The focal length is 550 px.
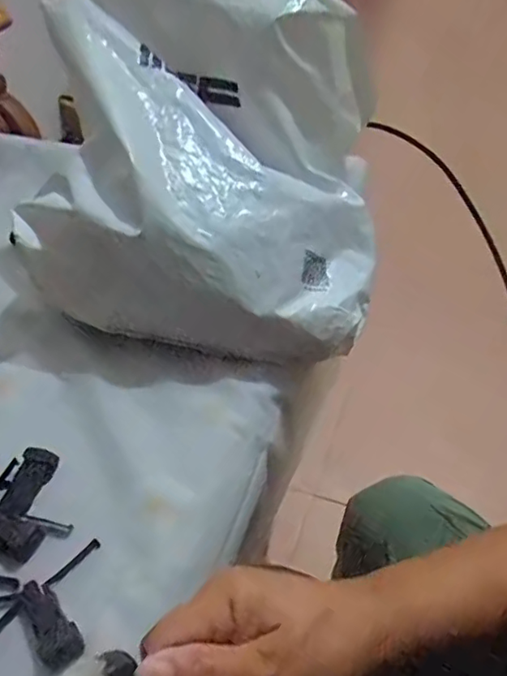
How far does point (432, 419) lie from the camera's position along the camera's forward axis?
1.02 meters

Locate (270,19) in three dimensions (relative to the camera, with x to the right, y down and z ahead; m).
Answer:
(0.014, -0.244, 0.442)

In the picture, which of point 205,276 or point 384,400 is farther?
point 384,400

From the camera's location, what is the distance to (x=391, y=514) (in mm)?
452

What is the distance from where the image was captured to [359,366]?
999 millimetres

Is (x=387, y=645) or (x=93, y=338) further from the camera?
(x=93, y=338)

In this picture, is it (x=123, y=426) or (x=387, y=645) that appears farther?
(x=123, y=426)

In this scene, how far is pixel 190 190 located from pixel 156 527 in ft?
0.78

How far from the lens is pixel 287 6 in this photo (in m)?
0.44

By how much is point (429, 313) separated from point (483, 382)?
173mm

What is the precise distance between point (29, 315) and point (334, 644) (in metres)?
0.37

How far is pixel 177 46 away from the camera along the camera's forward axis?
474mm

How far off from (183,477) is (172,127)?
0.26 metres

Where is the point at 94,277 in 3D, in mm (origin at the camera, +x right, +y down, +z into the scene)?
(-119, -45, 426)

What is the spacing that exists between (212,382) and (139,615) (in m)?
0.17

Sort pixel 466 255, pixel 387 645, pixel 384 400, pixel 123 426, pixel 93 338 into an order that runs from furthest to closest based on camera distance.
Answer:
pixel 384 400 → pixel 466 255 → pixel 93 338 → pixel 123 426 → pixel 387 645

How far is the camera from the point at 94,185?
0.42 meters

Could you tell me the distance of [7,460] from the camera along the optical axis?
37.8 centimetres

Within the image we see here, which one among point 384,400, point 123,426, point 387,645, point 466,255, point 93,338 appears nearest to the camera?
point 387,645

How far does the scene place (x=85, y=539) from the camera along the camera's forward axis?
0.34 metres

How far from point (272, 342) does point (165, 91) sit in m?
0.21

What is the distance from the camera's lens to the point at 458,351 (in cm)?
90.3

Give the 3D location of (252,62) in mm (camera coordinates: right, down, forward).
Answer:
(0, -216, 451)
